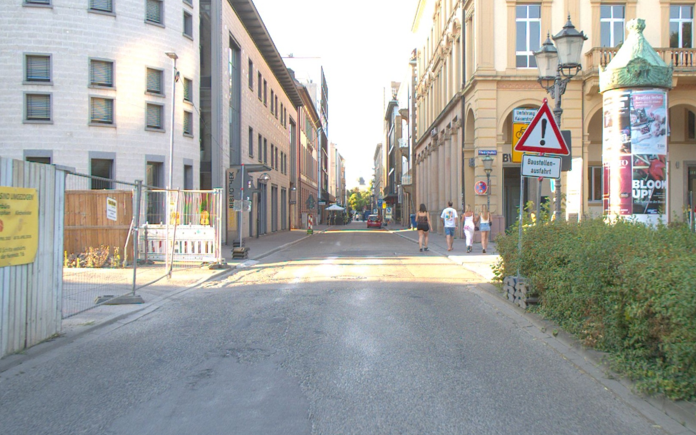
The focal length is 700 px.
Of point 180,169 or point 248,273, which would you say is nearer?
point 248,273

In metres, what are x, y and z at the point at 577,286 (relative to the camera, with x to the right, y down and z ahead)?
(2.64, 0.76, 7.94)

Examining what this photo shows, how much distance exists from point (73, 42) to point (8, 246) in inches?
709

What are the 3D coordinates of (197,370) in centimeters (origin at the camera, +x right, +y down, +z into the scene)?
(-147, 142, 691)

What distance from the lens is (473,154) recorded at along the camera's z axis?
35.1m

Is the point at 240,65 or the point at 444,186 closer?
the point at 240,65

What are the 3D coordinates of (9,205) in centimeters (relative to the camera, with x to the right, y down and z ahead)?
(-349, -12, 738)

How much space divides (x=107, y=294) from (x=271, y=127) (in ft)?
120

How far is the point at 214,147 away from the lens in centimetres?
3129

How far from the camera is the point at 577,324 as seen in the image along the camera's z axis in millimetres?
8210

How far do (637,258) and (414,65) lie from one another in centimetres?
6542

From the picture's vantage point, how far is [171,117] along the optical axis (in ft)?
85.1

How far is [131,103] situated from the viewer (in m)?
24.5

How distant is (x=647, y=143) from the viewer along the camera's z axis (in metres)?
14.2

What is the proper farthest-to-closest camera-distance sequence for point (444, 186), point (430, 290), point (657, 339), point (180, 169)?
point (444, 186) > point (180, 169) > point (430, 290) > point (657, 339)

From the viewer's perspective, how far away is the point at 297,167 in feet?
227

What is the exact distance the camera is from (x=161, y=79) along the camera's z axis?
84.3 ft

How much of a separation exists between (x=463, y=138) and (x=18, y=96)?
2054cm

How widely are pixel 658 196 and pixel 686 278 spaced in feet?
33.4

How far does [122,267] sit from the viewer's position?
18.6 m

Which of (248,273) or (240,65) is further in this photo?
(240,65)

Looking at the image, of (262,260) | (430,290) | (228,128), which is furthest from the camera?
(228,128)

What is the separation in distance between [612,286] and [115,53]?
2122 centimetres
